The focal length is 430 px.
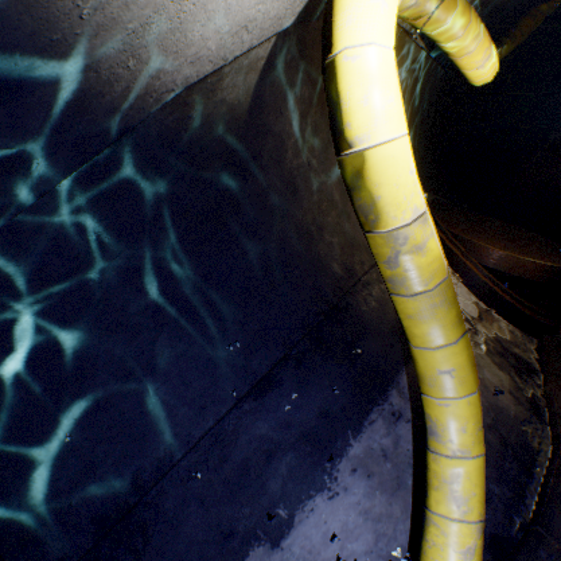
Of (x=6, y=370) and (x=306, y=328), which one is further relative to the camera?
(x=306, y=328)

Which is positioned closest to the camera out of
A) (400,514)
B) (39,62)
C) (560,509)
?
(39,62)

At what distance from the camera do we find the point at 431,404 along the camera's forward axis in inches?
128

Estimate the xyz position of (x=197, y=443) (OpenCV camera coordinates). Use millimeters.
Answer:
(-710, 1372, 3535)

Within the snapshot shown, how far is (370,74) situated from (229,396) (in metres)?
2.61

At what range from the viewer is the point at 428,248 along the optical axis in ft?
9.09

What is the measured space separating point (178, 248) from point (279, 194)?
1.06 metres

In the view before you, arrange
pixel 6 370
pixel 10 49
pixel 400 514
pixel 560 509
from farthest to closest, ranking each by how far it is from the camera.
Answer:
1. pixel 560 509
2. pixel 400 514
3. pixel 6 370
4. pixel 10 49

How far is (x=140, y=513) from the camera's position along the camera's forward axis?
331 cm

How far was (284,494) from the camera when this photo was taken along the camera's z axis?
358cm

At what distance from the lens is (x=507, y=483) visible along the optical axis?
3996 mm

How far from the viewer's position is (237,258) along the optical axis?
3.60 m

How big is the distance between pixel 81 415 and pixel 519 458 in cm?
398

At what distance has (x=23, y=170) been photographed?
200 cm

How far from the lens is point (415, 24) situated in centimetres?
403

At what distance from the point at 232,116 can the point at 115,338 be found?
1.86 m

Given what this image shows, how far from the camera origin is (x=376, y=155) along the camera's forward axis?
251 cm

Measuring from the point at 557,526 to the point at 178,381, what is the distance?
138 inches

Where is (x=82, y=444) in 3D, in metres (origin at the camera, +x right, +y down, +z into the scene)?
(-1.52, 1.26, 3.17)

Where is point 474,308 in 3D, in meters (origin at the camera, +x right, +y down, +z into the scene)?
(2.60, 0.39, 6.02)

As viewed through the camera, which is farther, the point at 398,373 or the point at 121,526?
the point at 398,373

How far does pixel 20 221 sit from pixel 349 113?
1952mm

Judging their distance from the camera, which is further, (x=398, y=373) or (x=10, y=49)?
(x=398, y=373)
